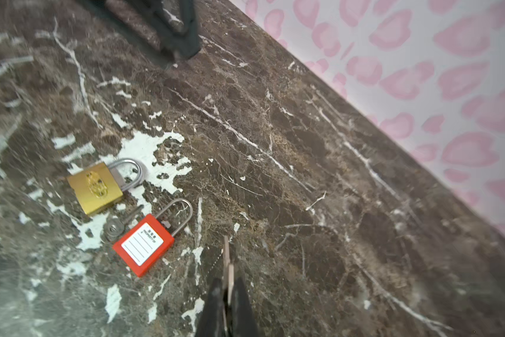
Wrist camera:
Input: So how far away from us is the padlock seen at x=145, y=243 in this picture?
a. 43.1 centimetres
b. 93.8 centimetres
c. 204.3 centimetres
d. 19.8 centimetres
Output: d
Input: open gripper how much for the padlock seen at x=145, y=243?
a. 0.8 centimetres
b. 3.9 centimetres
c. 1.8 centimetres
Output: b
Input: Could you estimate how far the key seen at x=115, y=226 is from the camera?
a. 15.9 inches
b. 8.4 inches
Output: b
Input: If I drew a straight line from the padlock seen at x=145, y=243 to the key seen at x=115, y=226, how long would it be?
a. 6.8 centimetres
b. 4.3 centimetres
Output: b
